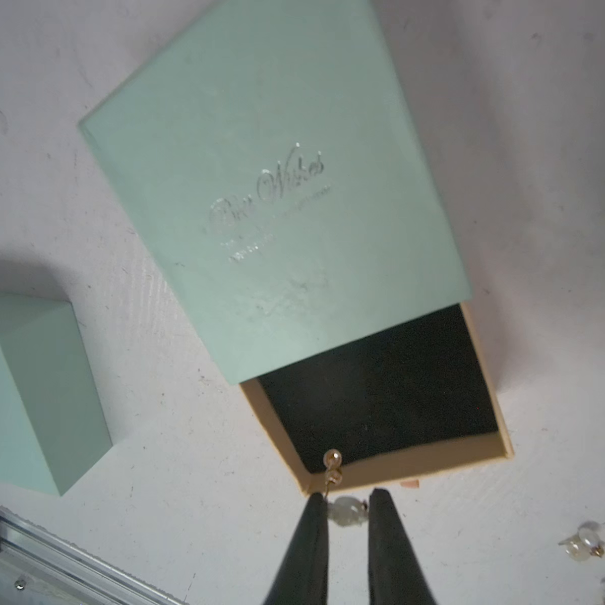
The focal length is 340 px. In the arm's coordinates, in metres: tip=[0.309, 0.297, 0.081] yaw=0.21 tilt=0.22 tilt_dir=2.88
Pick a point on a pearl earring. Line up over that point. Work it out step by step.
Pearl earring: pixel (583, 547)
Going straight down, the gripper lands at: (350, 394)
Offset right in the picture ≈ 0.115 m
Offset up in the picture ≈ -0.077 m
Picture right, in the arm's axes = (cos(yaw), sin(yaw)) = (cos(0.21), sin(0.21)) = (0.978, 0.208)
Picture up, in the arm's axes = (-sin(yaw), cos(yaw)) = (-0.208, 0.978)
Move = offset right × picture right + offset up × picture up = 0.115 × (0.978, 0.208) + (-0.077) × (-0.208, 0.978) = (0.128, -0.051) m
Target = tip + move = (0.309, 0.297) + (0.128, -0.051) = (0.437, 0.246) m
Distance to move = √(0.128² + (-0.051)²) = 0.138 m
Already lined up (within 0.02 m)? 0.138 ≥ 0.02, so no
